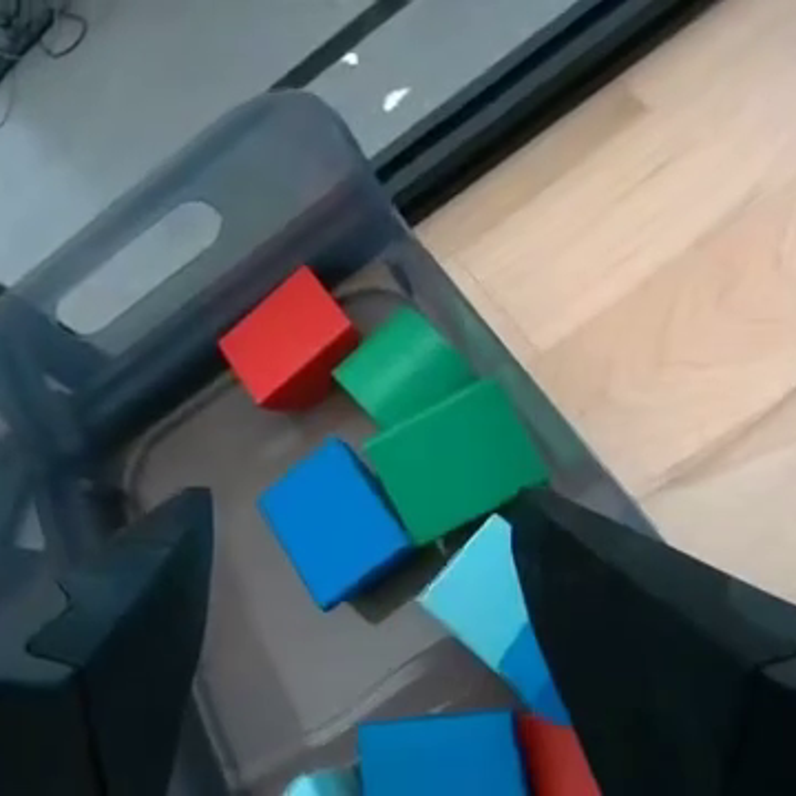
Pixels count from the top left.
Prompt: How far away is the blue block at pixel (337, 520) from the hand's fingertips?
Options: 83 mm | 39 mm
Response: 83 mm

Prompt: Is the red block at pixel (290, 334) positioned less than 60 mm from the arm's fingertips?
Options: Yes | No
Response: No

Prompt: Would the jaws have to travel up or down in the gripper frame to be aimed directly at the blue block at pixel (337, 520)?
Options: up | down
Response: down

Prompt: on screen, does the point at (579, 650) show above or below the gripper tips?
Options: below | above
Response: below

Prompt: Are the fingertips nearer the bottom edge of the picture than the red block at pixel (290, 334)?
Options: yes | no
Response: yes

